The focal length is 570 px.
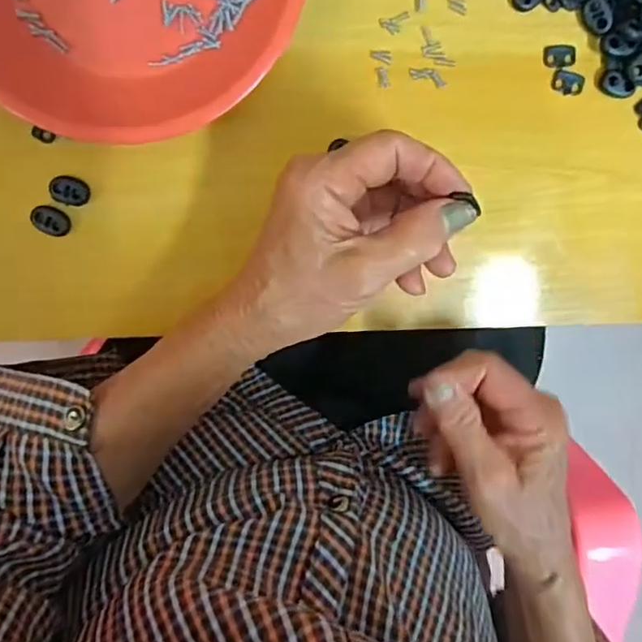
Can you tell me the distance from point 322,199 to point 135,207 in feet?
0.43

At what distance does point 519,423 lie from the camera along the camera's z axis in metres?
0.31

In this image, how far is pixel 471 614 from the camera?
1.126 ft

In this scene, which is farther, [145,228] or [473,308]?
[473,308]

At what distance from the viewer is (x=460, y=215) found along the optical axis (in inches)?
10.10

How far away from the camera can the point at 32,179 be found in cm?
30.9

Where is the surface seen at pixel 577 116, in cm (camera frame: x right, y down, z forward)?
(15.3, -12.3, 32.4)

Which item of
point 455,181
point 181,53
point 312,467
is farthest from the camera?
point 312,467

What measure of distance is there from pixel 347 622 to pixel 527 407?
0.14m

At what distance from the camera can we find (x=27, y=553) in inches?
11.62

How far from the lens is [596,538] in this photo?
0.43m

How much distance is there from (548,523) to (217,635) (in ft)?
0.57

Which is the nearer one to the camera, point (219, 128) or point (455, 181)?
point (455, 181)

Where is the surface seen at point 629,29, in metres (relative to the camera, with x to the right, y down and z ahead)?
(0.172, -0.163, 0.297)

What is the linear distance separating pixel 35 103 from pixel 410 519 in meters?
0.31

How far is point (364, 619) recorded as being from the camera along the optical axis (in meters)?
0.30

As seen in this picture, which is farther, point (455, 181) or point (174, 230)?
point (174, 230)

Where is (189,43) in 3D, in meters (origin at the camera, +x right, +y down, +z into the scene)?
(-0.072, -0.154, 0.296)

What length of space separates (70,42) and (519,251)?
11.42 inches

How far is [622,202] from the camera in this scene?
0.34 m

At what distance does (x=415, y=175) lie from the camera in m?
0.25

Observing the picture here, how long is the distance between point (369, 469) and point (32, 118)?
0.29 m

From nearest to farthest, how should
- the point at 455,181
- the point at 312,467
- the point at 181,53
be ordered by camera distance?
the point at 455,181 → the point at 181,53 → the point at 312,467
